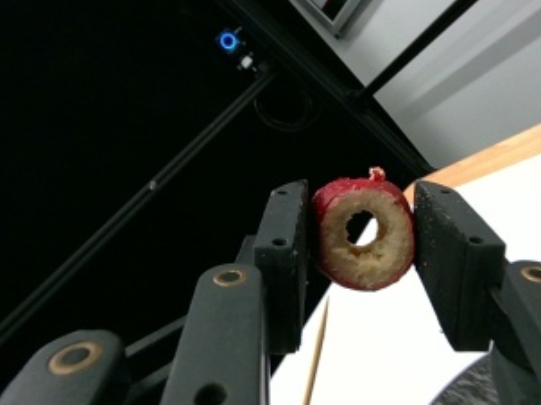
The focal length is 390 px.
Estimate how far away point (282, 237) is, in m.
0.078
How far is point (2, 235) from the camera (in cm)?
109.4
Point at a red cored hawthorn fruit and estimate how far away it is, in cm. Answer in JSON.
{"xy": [368, 266], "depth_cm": 11.0}
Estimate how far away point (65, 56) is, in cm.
124.7
